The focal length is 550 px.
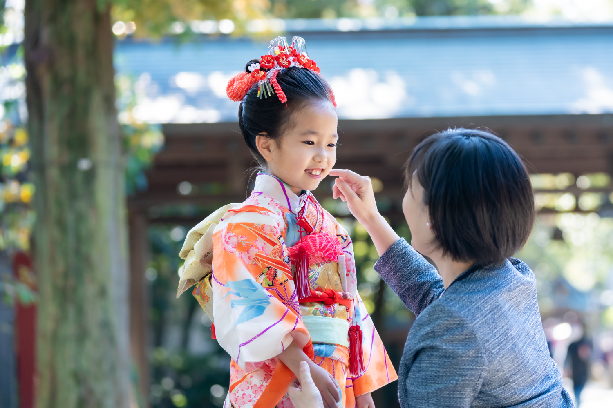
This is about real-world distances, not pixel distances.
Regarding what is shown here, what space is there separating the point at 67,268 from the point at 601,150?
4.80 m

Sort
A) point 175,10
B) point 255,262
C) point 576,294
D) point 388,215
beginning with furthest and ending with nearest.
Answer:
point 576,294
point 388,215
point 175,10
point 255,262

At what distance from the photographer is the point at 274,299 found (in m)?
1.15

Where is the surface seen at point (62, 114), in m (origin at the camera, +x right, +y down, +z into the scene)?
(-1.34, -0.49, 3.01)

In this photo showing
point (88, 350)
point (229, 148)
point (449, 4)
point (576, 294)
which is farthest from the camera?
point (576, 294)

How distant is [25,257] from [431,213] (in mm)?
5493

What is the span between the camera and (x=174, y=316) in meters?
9.57

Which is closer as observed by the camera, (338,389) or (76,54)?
(338,389)

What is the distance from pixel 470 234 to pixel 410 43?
502 centimetres

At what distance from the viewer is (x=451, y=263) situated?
3.74 ft

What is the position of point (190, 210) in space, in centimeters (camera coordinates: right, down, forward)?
(-174, 9, 816)

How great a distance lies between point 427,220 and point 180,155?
398 cm

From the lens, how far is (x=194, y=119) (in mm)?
4090

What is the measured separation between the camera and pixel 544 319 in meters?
20.4

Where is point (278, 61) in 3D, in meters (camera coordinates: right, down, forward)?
(-0.07, -0.34, 1.32)

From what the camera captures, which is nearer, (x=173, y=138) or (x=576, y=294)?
(x=173, y=138)

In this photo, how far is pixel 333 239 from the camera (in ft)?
4.27

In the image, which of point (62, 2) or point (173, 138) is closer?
point (62, 2)

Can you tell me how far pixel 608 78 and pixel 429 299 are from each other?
14.0 ft

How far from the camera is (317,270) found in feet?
4.16

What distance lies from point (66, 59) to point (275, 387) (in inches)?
101

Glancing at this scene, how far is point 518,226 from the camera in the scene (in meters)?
1.10

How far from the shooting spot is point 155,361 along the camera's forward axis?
816cm
